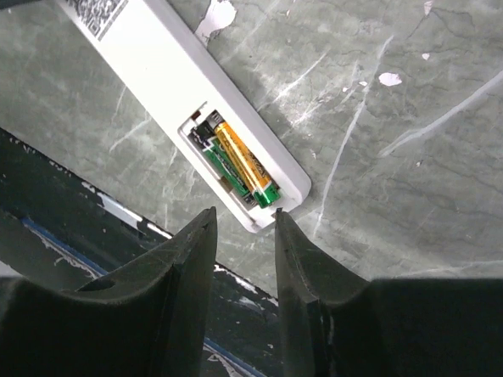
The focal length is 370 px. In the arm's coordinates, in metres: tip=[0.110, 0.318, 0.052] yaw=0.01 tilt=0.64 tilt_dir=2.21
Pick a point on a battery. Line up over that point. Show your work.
Battery: at (255, 177)
Where the gripper would land: (266, 196)
Offset right in the image ~ -0.004 m
Offset up in the image ~ 0.009 m
Image right, in the arm's axes = (cos(yaw), sin(yaw)) = (cos(0.01), sin(0.01)) = (1.000, 0.010)
Image up, in the arm's axes = (-sin(yaw), cos(yaw)) = (-0.010, 1.000)
Move = offset right * image right + offset up * image up = -0.004 * (1.000, 0.010) + 0.009 * (-0.010, 1.000) = (-0.004, 0.009) m
Goal = tip + move = (0.110, 0.318) + (-0.004, 0.009) = (0.106, 0.327) m
Distance to move = sqrt((-0.004)**2 + 0.009**2) = 0.010 m
Already lined up (within 0.02 m)? 0.010 < 0.02, so yes
